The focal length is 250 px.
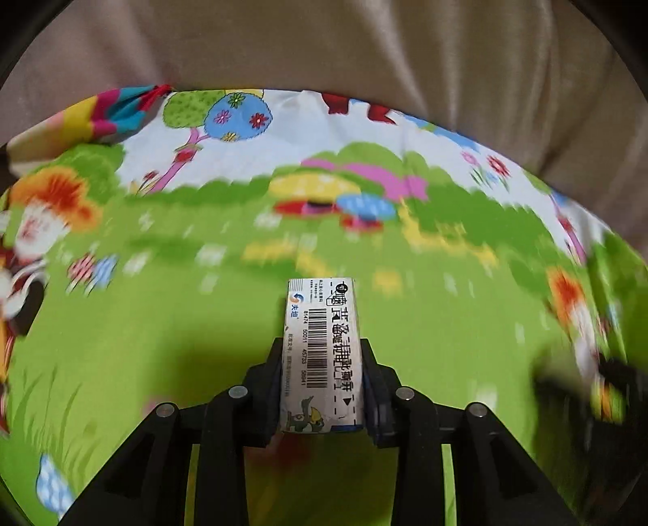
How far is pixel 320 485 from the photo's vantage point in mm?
87

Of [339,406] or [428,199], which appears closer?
[339,406]

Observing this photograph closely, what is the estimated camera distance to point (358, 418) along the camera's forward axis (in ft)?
0.27

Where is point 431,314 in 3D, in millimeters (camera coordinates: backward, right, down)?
(-155, 75, 24)

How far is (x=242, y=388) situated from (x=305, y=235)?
5.25 inches

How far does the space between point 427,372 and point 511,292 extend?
12.9 cm

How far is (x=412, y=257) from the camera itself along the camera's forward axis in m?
0.19

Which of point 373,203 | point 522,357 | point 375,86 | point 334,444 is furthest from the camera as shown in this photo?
point 375,86

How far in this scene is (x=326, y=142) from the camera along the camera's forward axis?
285mm

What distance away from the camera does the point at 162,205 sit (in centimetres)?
19.7

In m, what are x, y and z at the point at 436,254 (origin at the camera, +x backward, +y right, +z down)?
(-0.194, 0.098, -0.020)

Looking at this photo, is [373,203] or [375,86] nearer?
[373,203]

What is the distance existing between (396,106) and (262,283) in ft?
1.02

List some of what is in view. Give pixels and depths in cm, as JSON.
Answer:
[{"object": "green cartoon-print cloth", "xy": [162, 344], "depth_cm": 12.0}, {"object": "narrow white barcode-printed carton", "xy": [321, 352], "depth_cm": 9.7}]

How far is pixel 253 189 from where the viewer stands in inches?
8.75

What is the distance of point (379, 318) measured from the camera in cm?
14.9

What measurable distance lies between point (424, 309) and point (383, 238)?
0.226ft

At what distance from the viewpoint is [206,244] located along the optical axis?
171mm
